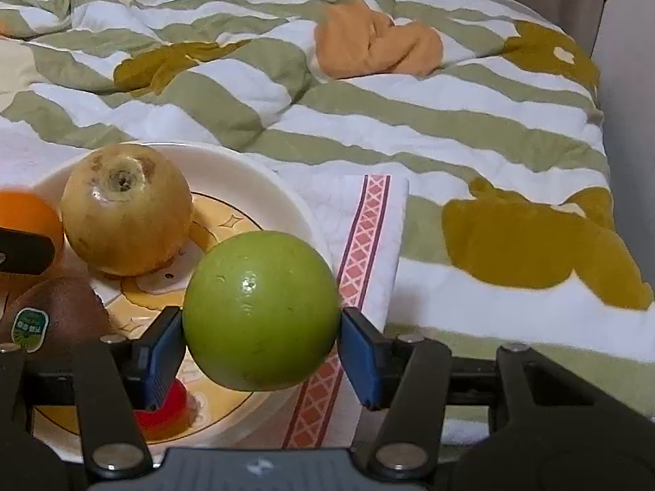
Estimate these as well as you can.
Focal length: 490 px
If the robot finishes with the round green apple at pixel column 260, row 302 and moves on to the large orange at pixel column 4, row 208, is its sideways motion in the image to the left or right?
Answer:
Left
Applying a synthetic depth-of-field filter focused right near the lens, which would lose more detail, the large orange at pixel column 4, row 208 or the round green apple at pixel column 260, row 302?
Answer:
The large orange
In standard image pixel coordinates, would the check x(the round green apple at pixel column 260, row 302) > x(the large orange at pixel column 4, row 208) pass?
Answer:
Yes
